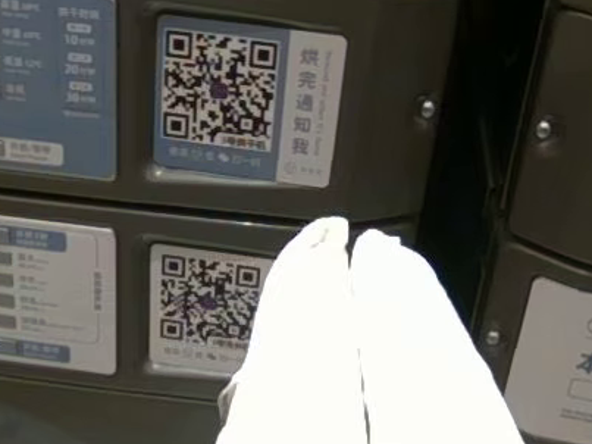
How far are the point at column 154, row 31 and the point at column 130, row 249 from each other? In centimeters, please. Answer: 13.0
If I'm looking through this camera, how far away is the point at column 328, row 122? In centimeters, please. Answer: 53.2
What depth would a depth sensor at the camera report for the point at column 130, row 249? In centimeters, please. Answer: 57.3
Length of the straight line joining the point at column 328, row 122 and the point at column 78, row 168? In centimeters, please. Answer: 14.3
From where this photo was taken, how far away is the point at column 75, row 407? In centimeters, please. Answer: 63.1
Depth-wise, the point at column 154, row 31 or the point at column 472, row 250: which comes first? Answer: point at column 154, row 31
